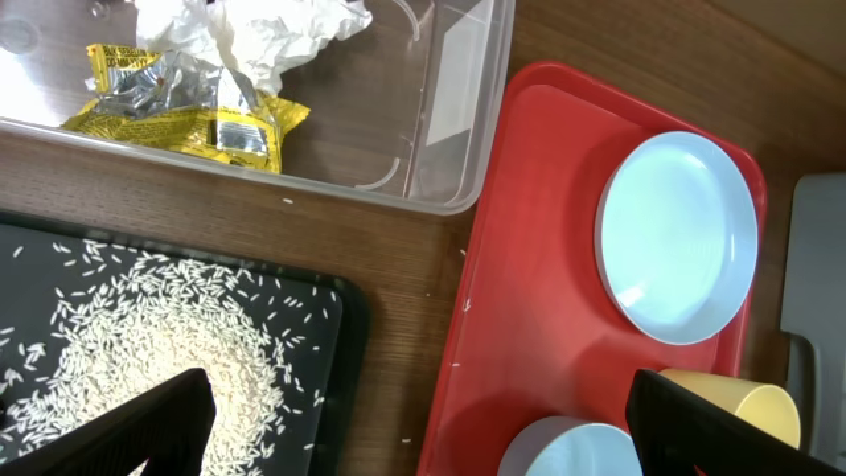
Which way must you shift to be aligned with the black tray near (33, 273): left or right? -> left
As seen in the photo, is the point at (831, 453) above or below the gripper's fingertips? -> below
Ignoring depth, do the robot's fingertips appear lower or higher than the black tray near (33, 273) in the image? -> lower
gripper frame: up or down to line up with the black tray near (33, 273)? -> down
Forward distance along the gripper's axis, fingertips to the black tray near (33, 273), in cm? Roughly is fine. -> 13 centimeters
